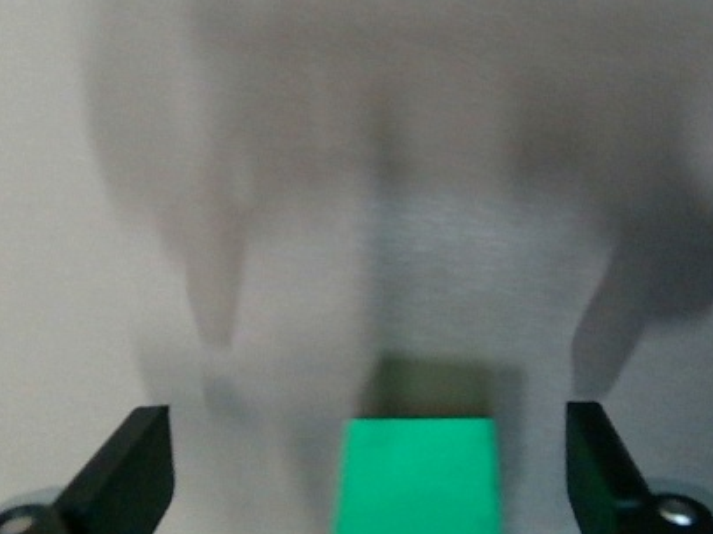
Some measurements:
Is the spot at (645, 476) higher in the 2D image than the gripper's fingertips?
No
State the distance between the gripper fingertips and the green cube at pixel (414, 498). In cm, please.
Around 3.0 cm
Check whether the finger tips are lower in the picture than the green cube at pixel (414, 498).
No
